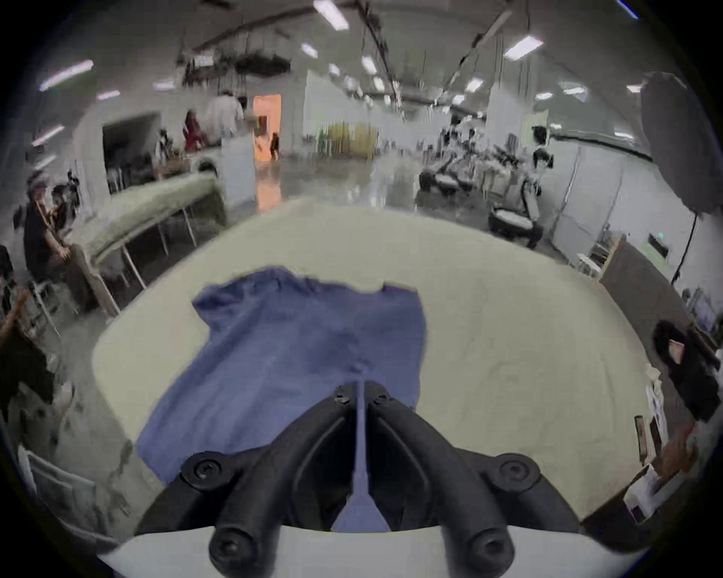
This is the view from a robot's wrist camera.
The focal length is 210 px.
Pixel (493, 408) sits 11.1 inches from the camera.
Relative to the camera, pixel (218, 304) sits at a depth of 14.7 inches.
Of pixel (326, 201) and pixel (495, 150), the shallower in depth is pixel (326, 201).
